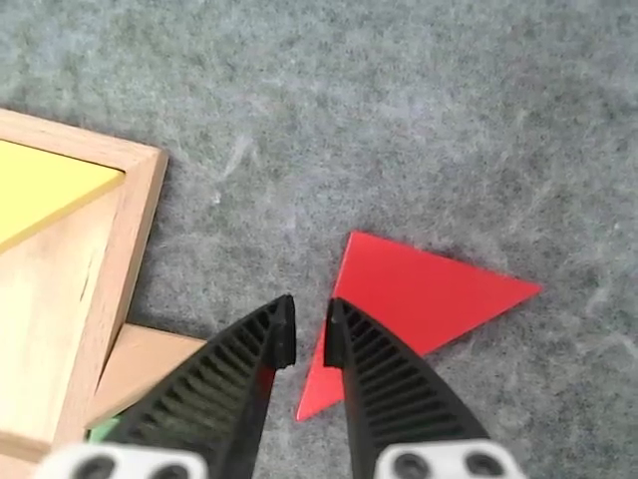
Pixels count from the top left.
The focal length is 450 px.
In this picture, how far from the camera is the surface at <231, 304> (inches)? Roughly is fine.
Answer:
Around 6in.
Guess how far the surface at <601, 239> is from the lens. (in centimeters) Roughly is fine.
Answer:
Around 16cm.
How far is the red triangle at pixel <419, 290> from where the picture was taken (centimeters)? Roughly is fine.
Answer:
Around 15cm.
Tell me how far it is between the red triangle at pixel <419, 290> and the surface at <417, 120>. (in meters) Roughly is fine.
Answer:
Around 0.06m.
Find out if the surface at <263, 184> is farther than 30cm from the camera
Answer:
No.
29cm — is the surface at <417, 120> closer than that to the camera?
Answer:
Yes.
